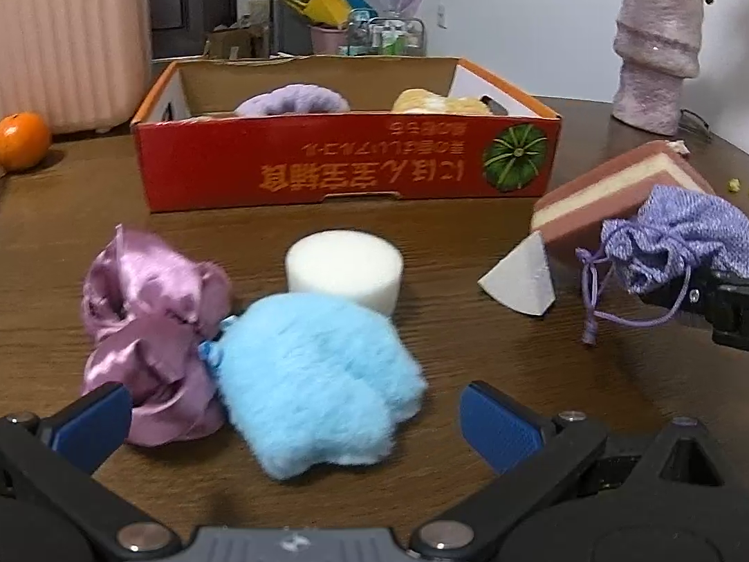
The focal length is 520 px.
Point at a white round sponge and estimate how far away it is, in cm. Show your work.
Position in the image: (344, 267)
Endpoints: (287, 251), (402, 281)
Size in pixels = √((402 − 287)² + (281 − 251)²) = 119 px
True size ≈ 6.2 cm
Depth = focal length × true size / size in pixels = 520 × 6.2 / 119 = 27.1 cm
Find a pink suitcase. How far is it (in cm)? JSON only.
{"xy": [24, 25], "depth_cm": 44.0}
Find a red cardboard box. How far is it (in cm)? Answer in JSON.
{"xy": [342, 170], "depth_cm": 37.0}
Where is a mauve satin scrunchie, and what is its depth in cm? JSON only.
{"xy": [149, 322], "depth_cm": 19.5}
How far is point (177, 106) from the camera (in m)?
0.493
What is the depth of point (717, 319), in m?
0.144
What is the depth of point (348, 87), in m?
0.556
